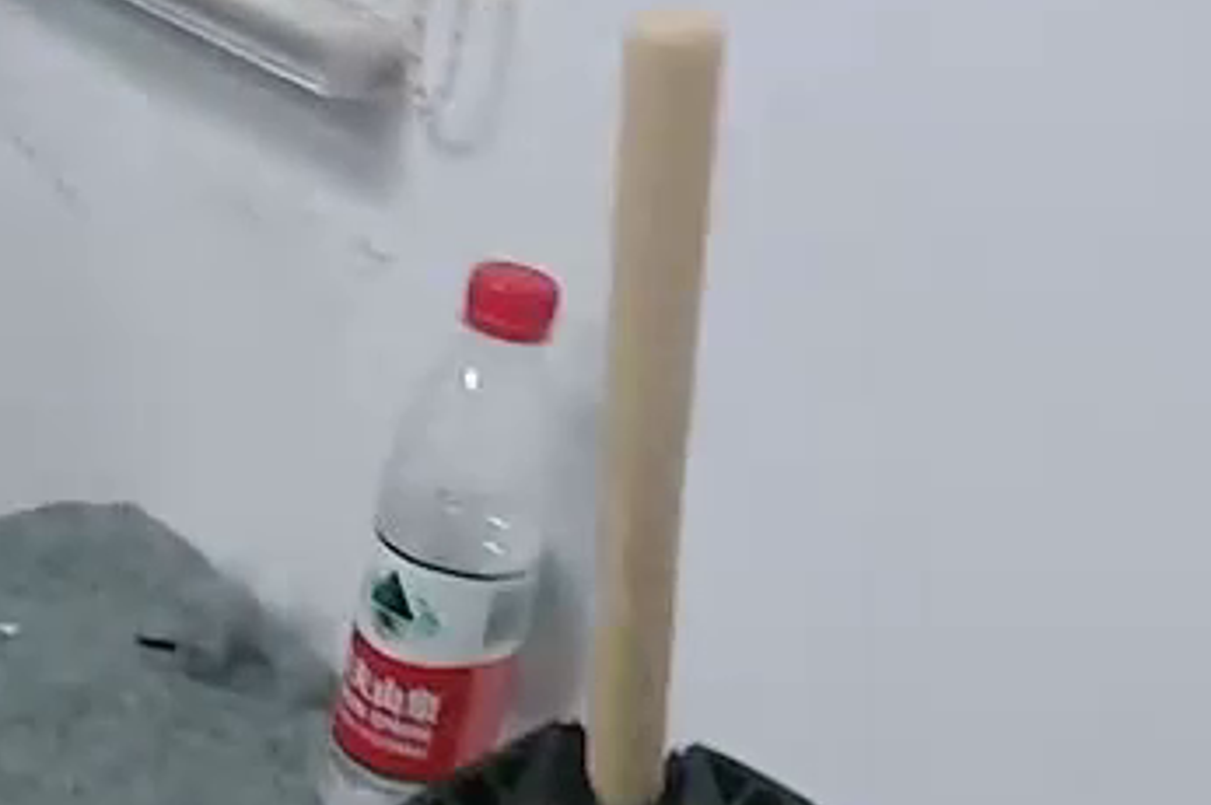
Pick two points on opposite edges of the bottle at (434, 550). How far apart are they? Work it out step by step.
True span ≈ 6.1 cm
Opposite edges: (376, 537), (537, 573)
Apparent span = √((537 - 376)² + (573 - 537)²) = 165 px
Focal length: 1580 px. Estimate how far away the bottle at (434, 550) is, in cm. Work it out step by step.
Distance from the camera = focal length × true span / apparent span = 1580 × 6.1 / 165 = 58.4 cm
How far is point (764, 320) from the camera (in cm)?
57.8
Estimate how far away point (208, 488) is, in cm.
77.6
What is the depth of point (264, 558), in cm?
75.8
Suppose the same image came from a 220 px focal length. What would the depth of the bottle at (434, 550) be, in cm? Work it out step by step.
Distance from the camera = focal length × true span / apparent span = 220 × 6.1 / 165 = 8.1 cm
